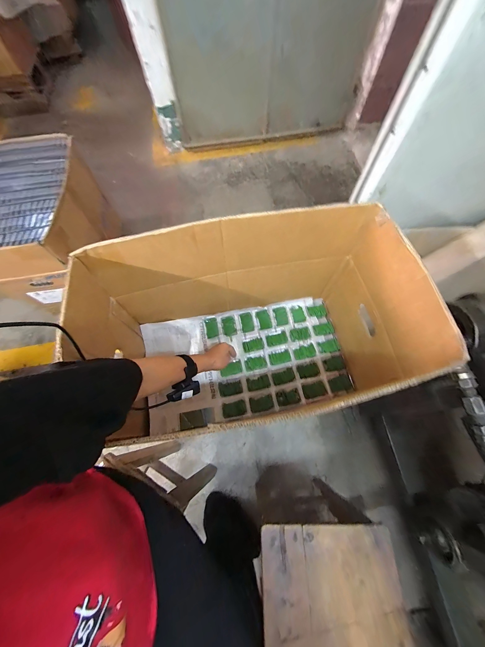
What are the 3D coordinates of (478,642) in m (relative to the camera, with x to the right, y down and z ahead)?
(0.637, 0.861, 0.639)

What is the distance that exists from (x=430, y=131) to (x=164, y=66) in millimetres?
1484

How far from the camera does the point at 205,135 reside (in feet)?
5.124

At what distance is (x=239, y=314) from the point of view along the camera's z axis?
2.521 ft

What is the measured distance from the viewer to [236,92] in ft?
4.779

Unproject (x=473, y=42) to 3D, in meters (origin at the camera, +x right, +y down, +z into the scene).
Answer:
(0.358, -0.436, 0.367)

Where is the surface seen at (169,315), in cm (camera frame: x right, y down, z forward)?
(-21.7, -2.4, 70.0)

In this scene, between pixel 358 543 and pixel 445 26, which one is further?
pixel 358 543

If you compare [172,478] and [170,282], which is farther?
[172,478]

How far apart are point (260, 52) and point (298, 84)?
0.282 m

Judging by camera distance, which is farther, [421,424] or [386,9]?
[386,9]

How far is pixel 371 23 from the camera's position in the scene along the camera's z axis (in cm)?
124.5

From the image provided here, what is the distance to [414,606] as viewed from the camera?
820 millimetres

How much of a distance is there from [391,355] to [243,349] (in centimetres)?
38.5

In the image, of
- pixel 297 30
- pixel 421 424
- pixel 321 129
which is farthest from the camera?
pixel 321 129

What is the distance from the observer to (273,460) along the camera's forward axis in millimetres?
954

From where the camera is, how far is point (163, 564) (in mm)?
620

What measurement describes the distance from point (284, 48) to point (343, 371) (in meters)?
1.842

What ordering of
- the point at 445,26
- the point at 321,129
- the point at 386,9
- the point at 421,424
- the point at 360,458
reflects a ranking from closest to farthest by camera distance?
the point at 445,26 → the point at 421,424 → the point at 360,458 → the point at 386,9 → the point at 321,129

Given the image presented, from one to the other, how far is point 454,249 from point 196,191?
1380 millimetres

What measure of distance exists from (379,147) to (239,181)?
1161 millimetres

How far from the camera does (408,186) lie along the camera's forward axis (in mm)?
637

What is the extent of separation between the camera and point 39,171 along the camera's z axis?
959mm
